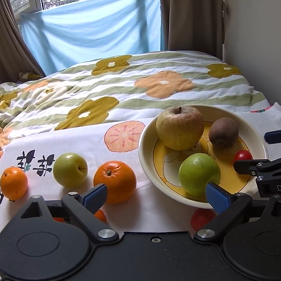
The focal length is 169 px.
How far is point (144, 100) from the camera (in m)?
0.690
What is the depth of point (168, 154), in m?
0.263
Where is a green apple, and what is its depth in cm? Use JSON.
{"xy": [198, 174], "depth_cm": 18.5}
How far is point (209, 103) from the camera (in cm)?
66.4
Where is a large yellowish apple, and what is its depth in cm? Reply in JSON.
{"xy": [180, 127], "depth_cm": 22.2}
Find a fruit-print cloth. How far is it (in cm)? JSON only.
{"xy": [68, 144], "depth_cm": 30.2}
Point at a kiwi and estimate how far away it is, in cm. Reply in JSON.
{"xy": [223, 131], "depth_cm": 24.3}
